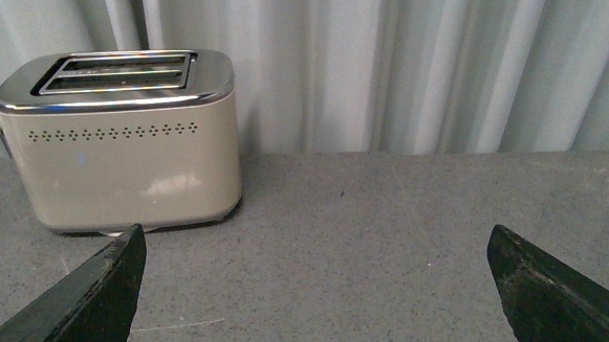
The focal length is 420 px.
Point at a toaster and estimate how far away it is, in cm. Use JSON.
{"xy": [121, 139], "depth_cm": 43.0}
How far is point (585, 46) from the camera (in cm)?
60.6
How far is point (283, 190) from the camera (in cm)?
58.4
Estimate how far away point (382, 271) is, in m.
0.454
